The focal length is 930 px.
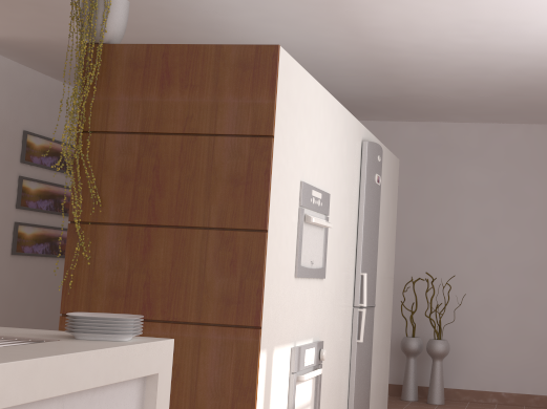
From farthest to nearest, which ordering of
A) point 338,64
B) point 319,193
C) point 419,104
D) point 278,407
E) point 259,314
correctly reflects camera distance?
point 419,104 → point 338,64 → point 319,193 → point 278,407 → point 259,314

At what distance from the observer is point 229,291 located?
393cm

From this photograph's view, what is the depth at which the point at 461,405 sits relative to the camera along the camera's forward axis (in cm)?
789

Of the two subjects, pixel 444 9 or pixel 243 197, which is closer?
pixel 243 197

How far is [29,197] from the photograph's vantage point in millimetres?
7414

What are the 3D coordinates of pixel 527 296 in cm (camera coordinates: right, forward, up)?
(225, 813, -82)

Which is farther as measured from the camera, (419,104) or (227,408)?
(419,104)

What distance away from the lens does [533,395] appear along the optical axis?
804 cm

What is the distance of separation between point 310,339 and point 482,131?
422cm

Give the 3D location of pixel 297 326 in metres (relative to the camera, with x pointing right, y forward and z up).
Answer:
(0.12, 4.48, -0.58)

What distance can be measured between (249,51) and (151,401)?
1.67 meters

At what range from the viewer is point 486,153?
8335 millimetres

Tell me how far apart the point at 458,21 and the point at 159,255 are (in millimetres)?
2271

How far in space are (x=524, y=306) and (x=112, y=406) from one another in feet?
19.8

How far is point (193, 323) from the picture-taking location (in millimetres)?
3986

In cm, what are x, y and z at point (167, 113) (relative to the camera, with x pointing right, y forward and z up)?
(-46, 408, 40)

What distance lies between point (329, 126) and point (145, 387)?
2.35 meters

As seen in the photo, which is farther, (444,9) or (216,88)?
(444,9)

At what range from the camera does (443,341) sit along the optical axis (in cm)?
790

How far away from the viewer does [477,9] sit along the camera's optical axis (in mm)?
4912

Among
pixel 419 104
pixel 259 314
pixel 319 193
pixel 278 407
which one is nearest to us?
pixel 259 314

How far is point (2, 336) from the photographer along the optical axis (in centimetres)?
287

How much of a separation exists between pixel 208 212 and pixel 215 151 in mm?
261
